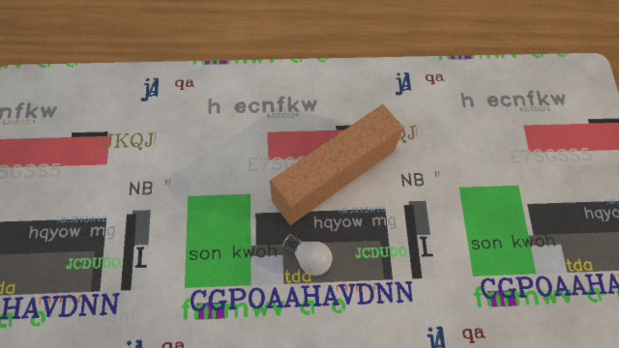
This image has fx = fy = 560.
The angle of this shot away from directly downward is 22°.
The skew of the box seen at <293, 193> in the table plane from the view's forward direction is 48°.
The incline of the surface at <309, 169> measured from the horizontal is 0°.
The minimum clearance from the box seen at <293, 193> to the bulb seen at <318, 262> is 0.4 inches.
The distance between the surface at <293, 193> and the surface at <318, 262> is 2.2 inches.
